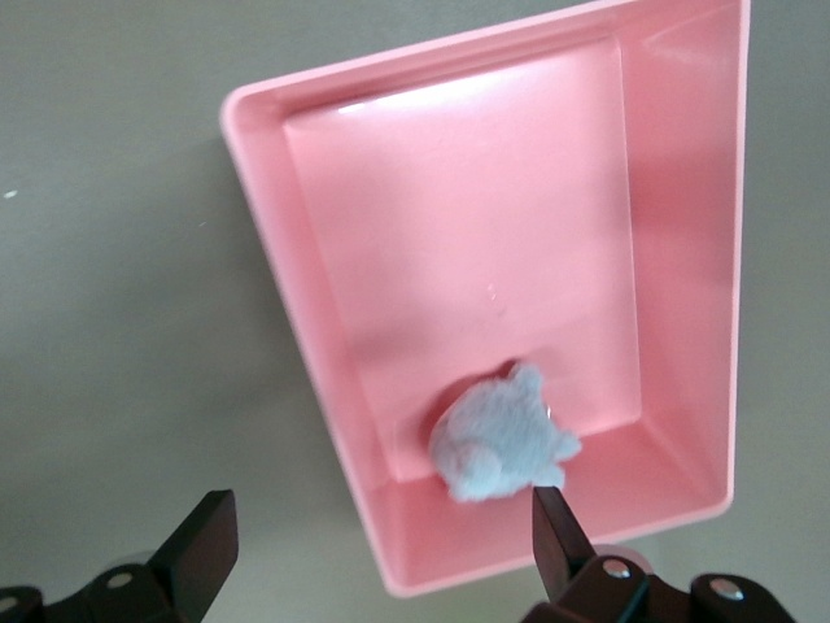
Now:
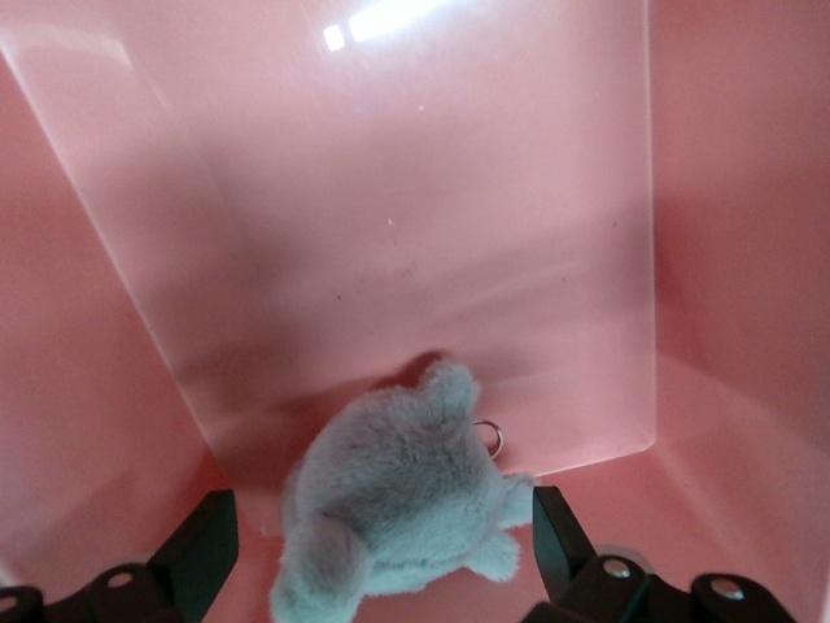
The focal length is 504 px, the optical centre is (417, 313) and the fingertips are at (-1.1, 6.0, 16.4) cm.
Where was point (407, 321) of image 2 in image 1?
[500, 341]
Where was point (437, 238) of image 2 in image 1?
[518, 295]
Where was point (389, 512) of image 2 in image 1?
[506, 440]
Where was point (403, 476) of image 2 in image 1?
[511, 423]
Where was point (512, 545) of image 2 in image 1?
[561, 470]
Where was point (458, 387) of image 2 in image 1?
[532, 377]
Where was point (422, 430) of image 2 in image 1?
[516, 400]
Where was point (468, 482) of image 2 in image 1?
[542, 429]
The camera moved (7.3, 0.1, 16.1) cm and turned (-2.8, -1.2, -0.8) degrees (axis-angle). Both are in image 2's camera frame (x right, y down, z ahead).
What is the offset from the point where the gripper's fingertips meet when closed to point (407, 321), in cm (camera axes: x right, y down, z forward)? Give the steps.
In image 1: (500, 341)
Lens distortion: small
Corrected for the turn = (500, 341) rotated by (2.8, 1.2, 0.8) degrees = (511, 318)
Shift in x = 511 − 407 = 104 px
Pixels from centre = 511 − 417 = 94 px
Depth = (focal length × move right − pixels from centre × move ahead) ÷ shift = (504 × 7.3 − 94 × 16.1) ÷ 104 = (3679.2 − 1513.4) ÷ 104 = 2165.8 ÷ 104 = 20.8 cm
Right of the camera = (x − centre x) × depth ÷ focal length = (407 − 417) × 20.8 ÷ 504 = -0.4 cm
Down from the camera = (y − centre y) × depth ÷ focal length = (321 − 313) × 20.8 ÷ 504 = 0.3 cm
From the fingertips = (right, down, depth) − fingertips = (-0.4, 0.3, 20.8) − (-1.1, 6.0, 16.4) = (0.7, -5.7, 4.4) cm
Between the fingers? no
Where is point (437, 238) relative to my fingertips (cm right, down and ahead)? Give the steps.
In image 1: (518, 295)
Lens distortion: small
Corrected for the turn = (518, 295) rotated by (2.8, 1.2, 0.8) degrees = (530, 272)
Shift in x = 530 − 437 = 93 px
Pixels from centre = 530 − 417 = 113 px
Depth = (focal length × move right − pixels from centre × move ahead) ÷ shift = (504 × 7.3 − 113 × 16.1) ÷ 93 = (3679.2 − 1819.3) ÷ 93 = 1859.9 ÷ 93 = 20.0 cm
Right of the camera = (x − centre x) × depth ÷ focal length = (437 − 417) × 20.0 ÷ 504 = 0.8 cm
Down from the camera = (y − centre y) × depth ÷ focal length = (238 − 313) × 20.0 ÷ 504 = -3.0 cm
From the fingertips = (right, down, depth) − fingertips = (0.8, -3.0, 20.0) − (-1.1, 6.0, 16.4) = (1.9, -9.0, 3.6) cm
Between the fingers? no
